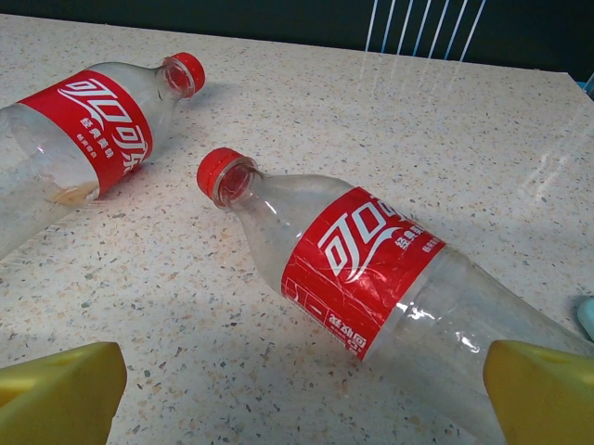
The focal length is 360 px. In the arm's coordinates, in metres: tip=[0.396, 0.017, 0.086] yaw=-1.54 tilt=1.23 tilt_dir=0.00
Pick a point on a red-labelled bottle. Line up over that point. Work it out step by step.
Red-labelled bottle: at (415, 310)
Spot straight below the gripper: (288, 438)
Error right in the picture ≈ 0.042 m
Error up in the picture ≈ 0.029 m
Picture right, in the arm's axes = (cos(yaw), sin(yaw)) = (cos(-1.54), sin(-1.54)) = (0.031, -1.000)
Picture up, in the arm's axes = (-sin(yaw), cos(yaw)) = (1.000, 0.031)
Move = error right × picture right + error up × picture up = 0.042 × (0.031, -1.000) + 0.029 × (1.000, 0.031) = (0.030, -0.041) m
Goal = tip + move = (0.396, 0.017) + (0.030, -0.041) = (0.426, -0.024) m
Length of the move = √(0.030² + (-0.041)²) = 0.051 m
Lined up before the move (within 0.02 m)? 0.051 ≥ 0.02, so no
